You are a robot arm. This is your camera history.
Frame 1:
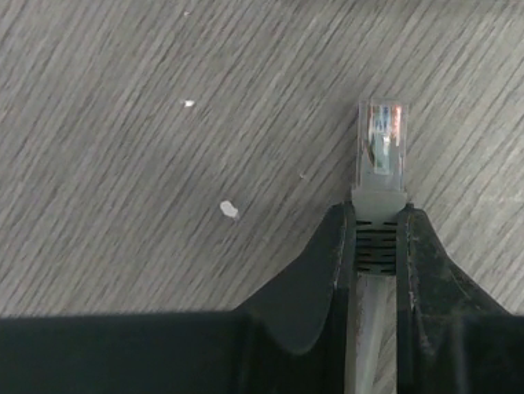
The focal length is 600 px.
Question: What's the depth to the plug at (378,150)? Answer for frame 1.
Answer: Approximately 14.9 cm.

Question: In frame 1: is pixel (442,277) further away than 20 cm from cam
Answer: No.

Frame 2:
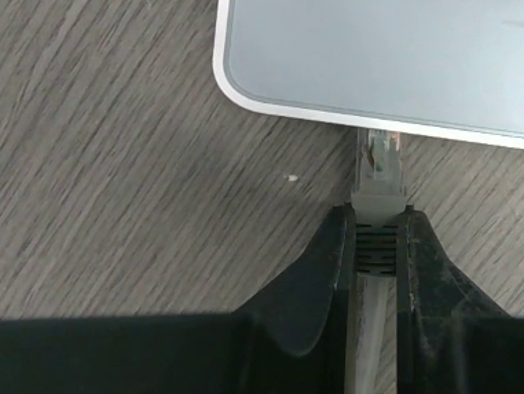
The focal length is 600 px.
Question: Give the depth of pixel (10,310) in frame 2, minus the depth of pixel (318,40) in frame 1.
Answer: 2.9 cm.

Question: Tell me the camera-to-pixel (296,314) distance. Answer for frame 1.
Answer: Approximately 8.3 cm.

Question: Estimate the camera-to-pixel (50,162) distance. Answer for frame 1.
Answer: Approximately 16.7 cm.

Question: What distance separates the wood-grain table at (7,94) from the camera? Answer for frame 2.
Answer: Approximately 16.4 cm.

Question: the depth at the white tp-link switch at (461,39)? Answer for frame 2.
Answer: Approximately 12.2 cm.

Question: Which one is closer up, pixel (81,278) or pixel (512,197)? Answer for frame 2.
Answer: Pixel (512,197).

